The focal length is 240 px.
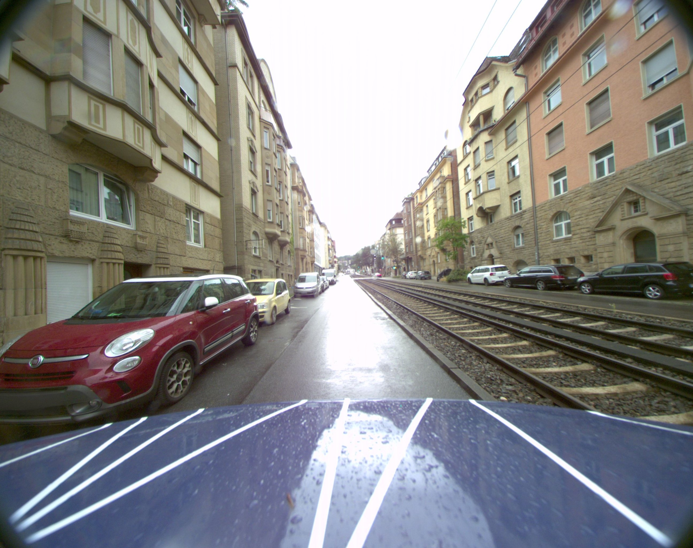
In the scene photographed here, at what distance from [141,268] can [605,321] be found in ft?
46.3

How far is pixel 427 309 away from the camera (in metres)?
10.8

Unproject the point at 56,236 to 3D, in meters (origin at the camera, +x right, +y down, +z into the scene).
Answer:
(-6.89, -0.94, 5.75)

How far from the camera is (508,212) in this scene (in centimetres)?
2407

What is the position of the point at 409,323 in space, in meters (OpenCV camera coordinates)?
(2.03, 1.52, 7.93)

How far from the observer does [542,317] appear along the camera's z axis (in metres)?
8.16

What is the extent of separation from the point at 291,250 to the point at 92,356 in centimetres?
2827

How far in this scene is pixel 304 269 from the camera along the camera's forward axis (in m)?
39.2

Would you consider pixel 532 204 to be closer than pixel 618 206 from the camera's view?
No

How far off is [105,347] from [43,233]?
5.40 metres

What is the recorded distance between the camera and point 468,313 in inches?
352

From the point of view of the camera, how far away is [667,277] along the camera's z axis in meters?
8.99

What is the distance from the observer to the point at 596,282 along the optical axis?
37.1 ft

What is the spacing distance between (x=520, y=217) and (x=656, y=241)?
10533 mm

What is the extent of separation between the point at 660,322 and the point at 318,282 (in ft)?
52.2

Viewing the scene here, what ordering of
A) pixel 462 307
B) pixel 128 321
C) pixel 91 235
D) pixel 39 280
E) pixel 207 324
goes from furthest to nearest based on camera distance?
pixel 462 307, pixel 91 235, pixel 39 280, pixel 128 321, pixel 207 324

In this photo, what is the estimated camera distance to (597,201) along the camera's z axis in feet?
50.7

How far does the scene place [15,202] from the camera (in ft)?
16.6

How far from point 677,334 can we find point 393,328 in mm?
6234

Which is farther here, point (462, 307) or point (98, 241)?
point (462, 307)

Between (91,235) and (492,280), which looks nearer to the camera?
(91,235)

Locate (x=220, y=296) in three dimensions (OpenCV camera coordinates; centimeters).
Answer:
(-240, 36, 458)

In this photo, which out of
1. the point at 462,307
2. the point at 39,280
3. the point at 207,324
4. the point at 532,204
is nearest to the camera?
the point at 207,324
